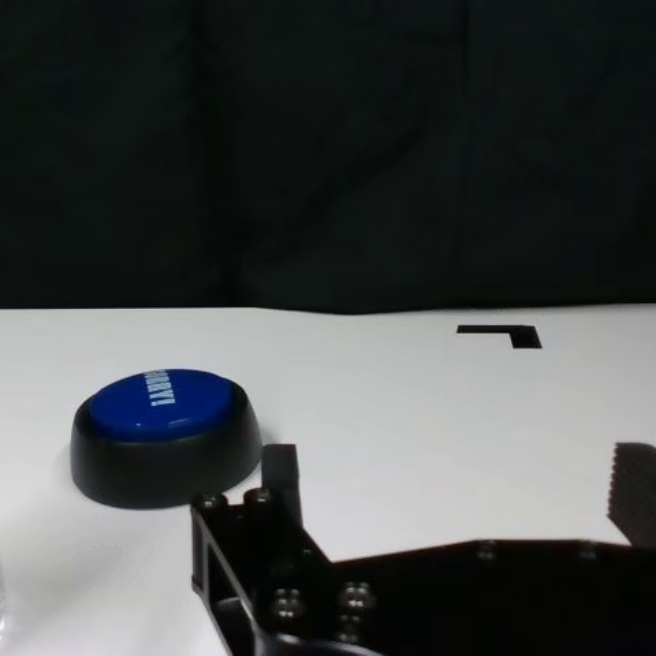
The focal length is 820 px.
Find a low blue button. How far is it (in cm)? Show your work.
Pixel: (166, 403)
Endpoints: (89, 410), (232, 401)
Apparent span = sqrt((232 - 89)^2 + (410 - 401)^2) = 143 px
Real span: about 6.3 cm
Distance from the camera = focal length * real span / apparent span = 820 * 6.3 / 143 = 36.1 cm
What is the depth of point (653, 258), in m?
0.52
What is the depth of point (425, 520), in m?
0.33
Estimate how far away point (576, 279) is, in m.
0.54
